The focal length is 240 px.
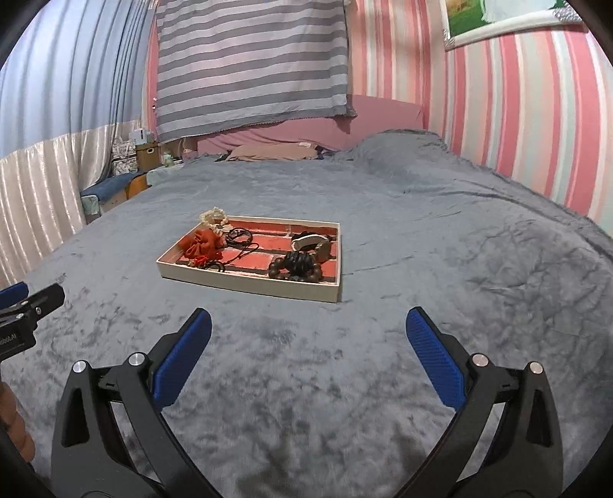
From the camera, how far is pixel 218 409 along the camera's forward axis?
0.634 feet

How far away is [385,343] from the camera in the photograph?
0.276m

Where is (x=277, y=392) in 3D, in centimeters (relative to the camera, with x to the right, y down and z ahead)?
(-3.1, 16.3, 22.2)

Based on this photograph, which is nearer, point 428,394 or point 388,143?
point 428,394

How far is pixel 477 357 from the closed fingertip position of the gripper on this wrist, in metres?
0.091

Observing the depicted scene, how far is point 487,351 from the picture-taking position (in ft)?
0.775

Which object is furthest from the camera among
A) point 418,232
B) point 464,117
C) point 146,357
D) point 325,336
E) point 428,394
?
point 464,117

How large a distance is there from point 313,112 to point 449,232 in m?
1.620

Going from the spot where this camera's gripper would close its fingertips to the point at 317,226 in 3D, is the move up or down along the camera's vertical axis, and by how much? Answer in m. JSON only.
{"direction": "up", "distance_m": 0.078}

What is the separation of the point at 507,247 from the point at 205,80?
87.22 inches

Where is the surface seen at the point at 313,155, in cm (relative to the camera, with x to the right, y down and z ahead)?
(5.4, -64.7, 165.2)

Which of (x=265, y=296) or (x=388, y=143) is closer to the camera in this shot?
(x=265, y=296)

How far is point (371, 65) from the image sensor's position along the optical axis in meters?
1.597

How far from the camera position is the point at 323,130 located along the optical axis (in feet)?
5.838

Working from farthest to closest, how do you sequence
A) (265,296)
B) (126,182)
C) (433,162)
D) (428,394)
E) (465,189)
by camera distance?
(126,182), (433,162), (465,189), (265,296), (428,394)

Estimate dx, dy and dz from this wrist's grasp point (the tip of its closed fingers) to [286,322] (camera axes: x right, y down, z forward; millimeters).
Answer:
(-29, 73, 188)

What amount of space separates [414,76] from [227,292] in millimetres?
2339

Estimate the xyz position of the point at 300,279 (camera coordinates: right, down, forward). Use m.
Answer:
(-0.010, 0.059, 0.390)

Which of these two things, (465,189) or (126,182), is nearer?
(465,189)

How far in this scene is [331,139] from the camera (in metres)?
1.803

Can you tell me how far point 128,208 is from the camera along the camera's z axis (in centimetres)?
74.6

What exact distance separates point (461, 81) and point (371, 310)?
1.736 meters

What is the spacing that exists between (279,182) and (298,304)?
0.742 m

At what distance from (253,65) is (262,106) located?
0.388m

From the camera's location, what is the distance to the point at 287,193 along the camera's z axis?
2.783 feet

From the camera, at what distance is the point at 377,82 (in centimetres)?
167.8

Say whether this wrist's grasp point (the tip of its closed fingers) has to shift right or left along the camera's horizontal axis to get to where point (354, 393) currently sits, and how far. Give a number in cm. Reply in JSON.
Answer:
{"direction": "right", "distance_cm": 5.2}
